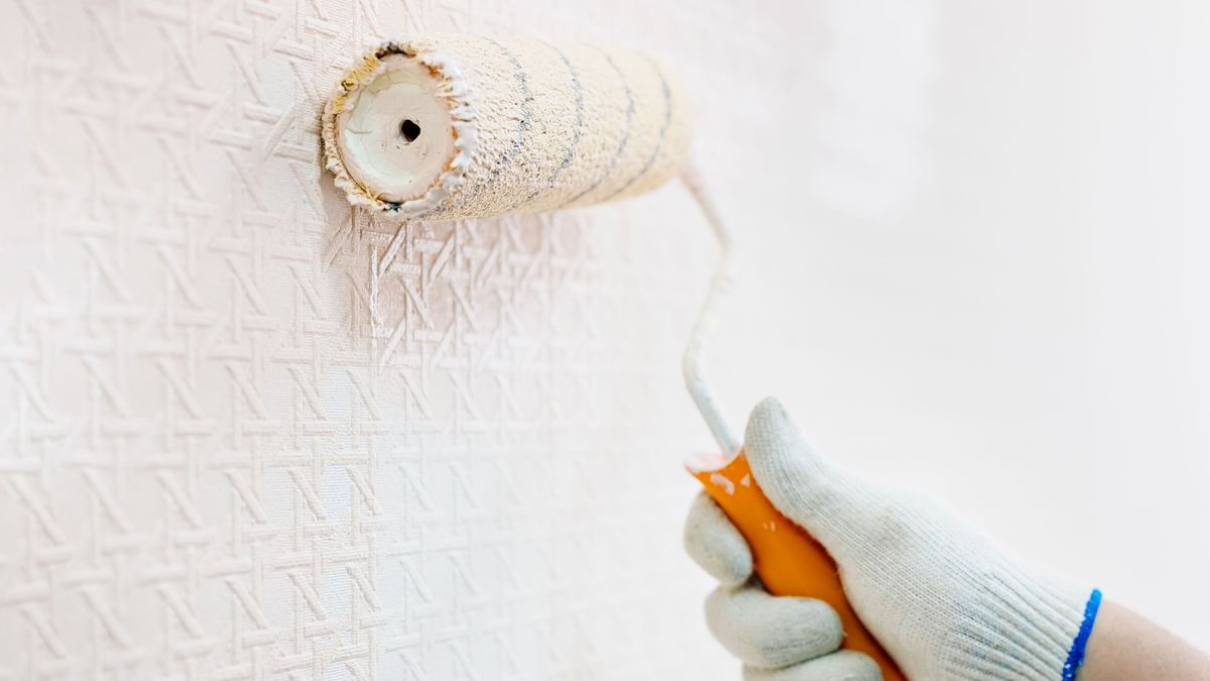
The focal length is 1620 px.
Q: what depth is the glove thumb seen at (799,475) at
[A] 101.1 centimeters
[B] 60.8 centimeters
[C] 36.5 centimeters
[D] 22.0 centimeters
A: [B]
Q: How far off is the plastic handle grip seen at (788,554) from whoever took this picture?
[A] 106.8 centimeters
[B] 61.3 centimeters
A: [B]
Q: Tell me how far into the scene the paint-stained roller edge seen at (456,114) sits, measured from the camera.
[A] 24.9 centimeters
[B] 234.9 centimeters
[C] 111.2 centimeters
[D] 52.6 centimeters
A: [D]
Q: Depth reading at the point at (42,462)?
[A] 7.2 centimeters
[B] 50.1 centimeters
[C] 26.2 centimeters
[D] 13.7 centimeters
A: [B]
Q: the depth at the paint roller seen at (539,164)?
[A] 55.7 centimeters
[B] 103.2 centimeters
A: [A]
